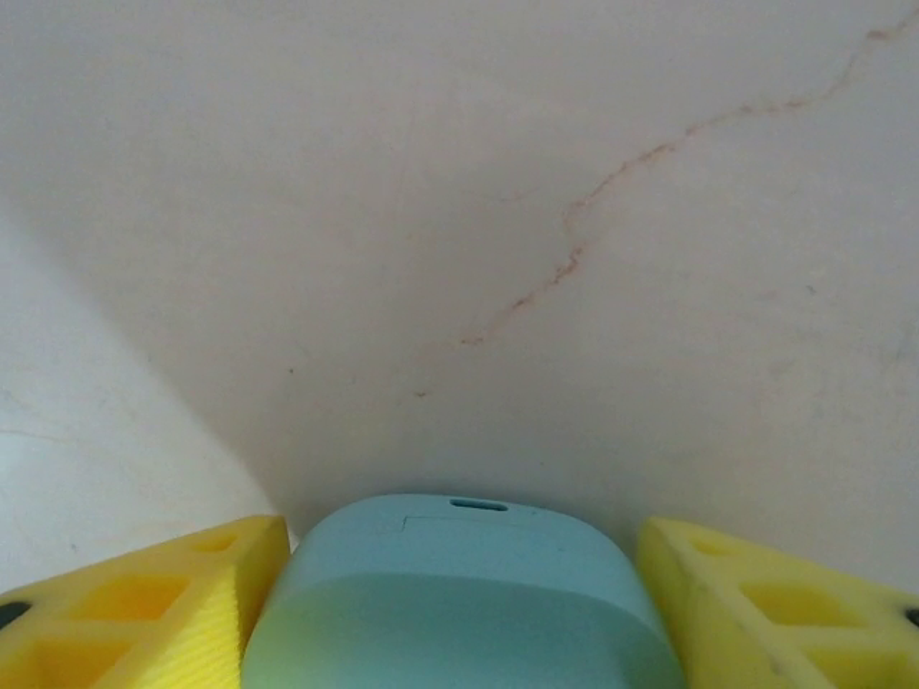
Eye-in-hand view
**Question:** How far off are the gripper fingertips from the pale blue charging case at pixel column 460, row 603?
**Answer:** 25 mm.

